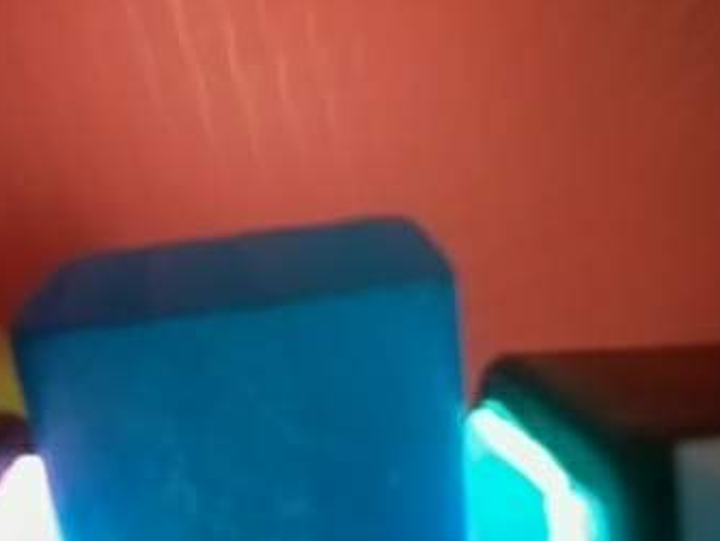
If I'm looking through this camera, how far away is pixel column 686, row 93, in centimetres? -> around 17.8 centimetres
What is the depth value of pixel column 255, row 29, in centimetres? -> around 14.6 centimetres
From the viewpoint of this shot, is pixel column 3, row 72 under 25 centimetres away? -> yep
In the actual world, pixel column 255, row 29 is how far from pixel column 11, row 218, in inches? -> around 2.6 inches
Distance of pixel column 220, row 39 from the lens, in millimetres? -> around 144 millimetres
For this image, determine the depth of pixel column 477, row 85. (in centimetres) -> around 16.3 centimetres
